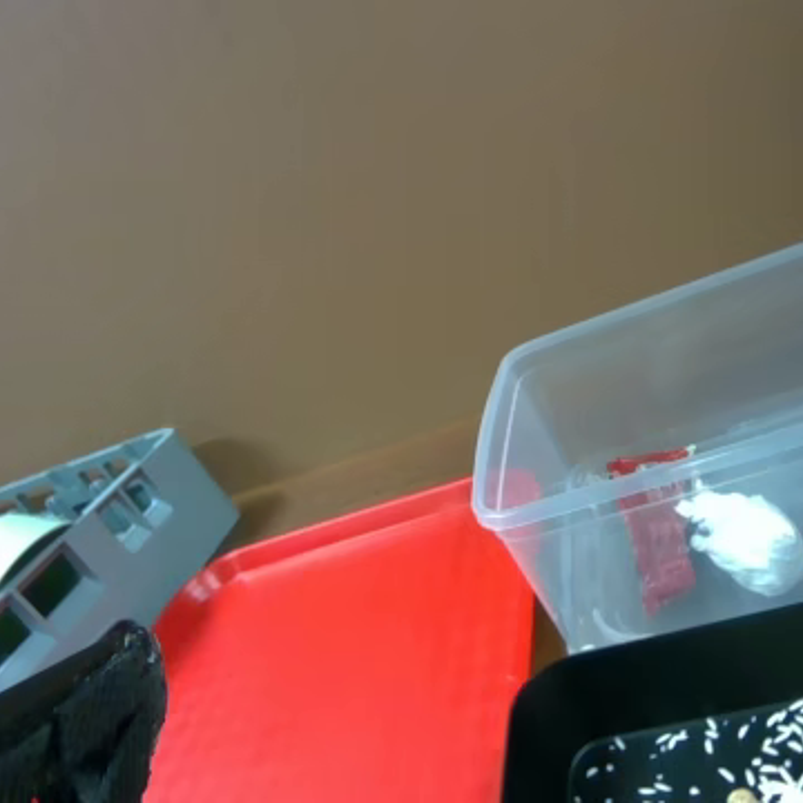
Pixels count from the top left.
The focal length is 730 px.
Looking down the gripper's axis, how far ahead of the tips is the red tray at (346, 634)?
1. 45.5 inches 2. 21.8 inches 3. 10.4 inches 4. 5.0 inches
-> 3.
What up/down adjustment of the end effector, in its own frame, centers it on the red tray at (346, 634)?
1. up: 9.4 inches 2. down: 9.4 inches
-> 2.
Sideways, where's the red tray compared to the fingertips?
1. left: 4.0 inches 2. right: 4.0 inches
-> 1.
